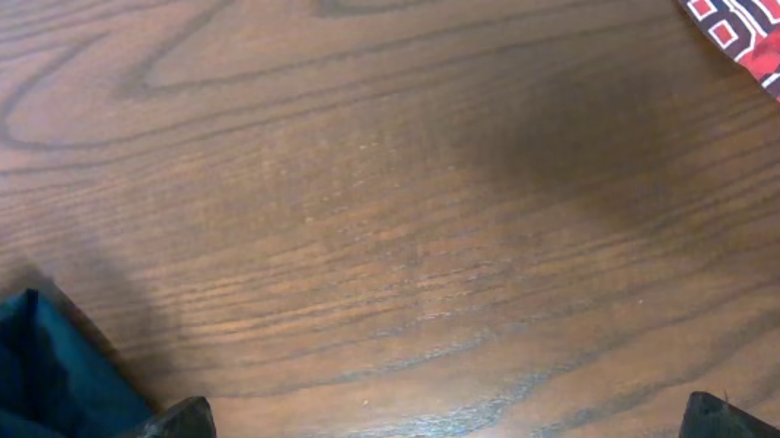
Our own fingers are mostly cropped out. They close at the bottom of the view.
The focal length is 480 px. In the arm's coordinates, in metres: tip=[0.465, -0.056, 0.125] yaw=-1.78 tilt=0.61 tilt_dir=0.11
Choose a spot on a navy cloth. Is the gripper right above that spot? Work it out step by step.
Navy cloth: at (60, 402)
Going straight down, the gripper lands at: (505, 376)
Error right in the image ~ -0.257 m
Error up in the image ~ -0.023 m
Image right, in the arm's axes = (cos(yaw), sin(yaw)) = (cos(-1.78), sin(-1.78)) = (-0.208, -0.978)
Image up, in the arm's axes = (-sin(yaw), cos(yaw)) = (0.978, -0.208)
Move = error right * image right + error up * image up = -0.257 * (-0.208, -0.978) + (-0.023) * (0.978, -0.208) = (0.031, 0.256) m
New position = tip + move = (0.465, -0.056) + (0.031, 0.256) = (0.496, 0.200) m
Distance to move = sqrt(0.031**2 + 0.256**2) = 0.258 m
Lined up (within 0.02 m)? 0.258 >= 0.02, so no
